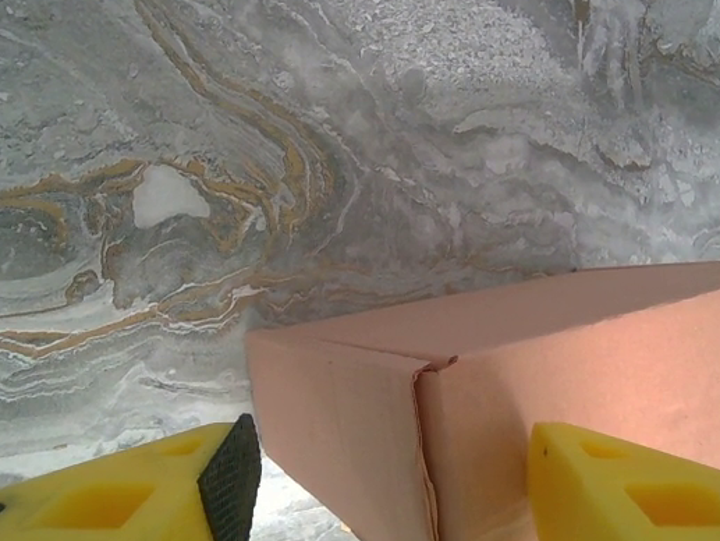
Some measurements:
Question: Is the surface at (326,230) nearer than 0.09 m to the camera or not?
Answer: nope

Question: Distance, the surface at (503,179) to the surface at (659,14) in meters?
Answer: 0.137

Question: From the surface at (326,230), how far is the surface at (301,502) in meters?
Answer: 0.092

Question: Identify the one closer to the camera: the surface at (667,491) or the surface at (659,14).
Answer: surface at (667,491)

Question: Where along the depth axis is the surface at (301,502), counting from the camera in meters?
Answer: 0.187

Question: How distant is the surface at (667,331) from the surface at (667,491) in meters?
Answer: 0.050

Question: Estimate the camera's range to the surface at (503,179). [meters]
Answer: 0.221

